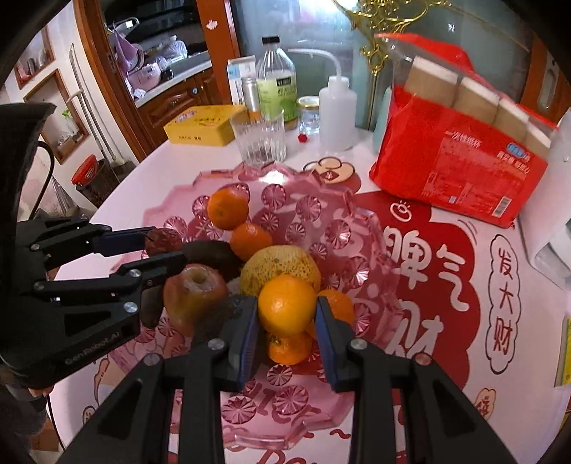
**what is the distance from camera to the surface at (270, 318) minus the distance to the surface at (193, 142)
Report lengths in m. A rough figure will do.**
About -0.29 metres

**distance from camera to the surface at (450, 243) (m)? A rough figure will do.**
About 0.24 metres

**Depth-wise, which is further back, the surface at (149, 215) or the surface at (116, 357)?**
The surface at (149, 215)

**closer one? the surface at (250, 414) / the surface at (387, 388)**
The surface at (387, 388)

